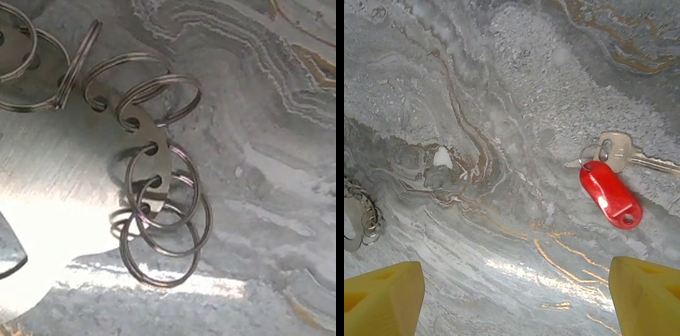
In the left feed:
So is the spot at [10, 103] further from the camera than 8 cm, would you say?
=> Yep.
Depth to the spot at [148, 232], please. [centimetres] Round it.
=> About 14 cm.
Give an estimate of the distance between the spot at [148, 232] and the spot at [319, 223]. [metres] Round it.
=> About 0.06 m.
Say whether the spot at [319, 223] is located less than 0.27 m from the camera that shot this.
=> Yep.
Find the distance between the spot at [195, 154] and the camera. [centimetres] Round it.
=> About 14 cm.
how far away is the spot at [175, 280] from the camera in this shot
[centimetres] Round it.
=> About 15 cm.
